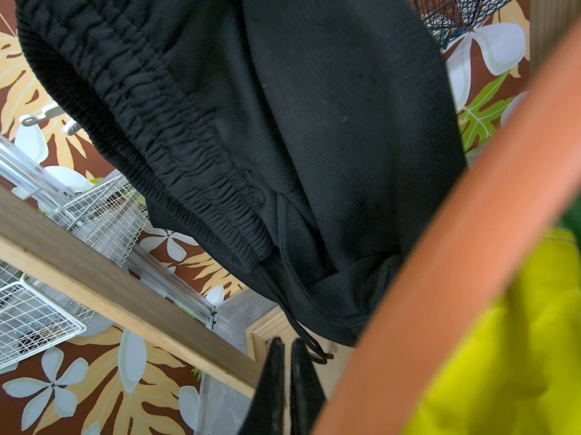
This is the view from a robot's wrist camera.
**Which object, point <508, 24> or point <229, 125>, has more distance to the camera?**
point <508, 24>

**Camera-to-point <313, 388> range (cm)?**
6.9 cm

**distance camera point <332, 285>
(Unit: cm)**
15.8 cm

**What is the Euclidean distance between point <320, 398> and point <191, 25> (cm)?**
13.5 cm

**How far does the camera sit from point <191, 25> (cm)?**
10.1 cm

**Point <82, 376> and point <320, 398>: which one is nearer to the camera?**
point <320, 398>

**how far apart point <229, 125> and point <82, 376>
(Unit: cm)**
49.2 cm

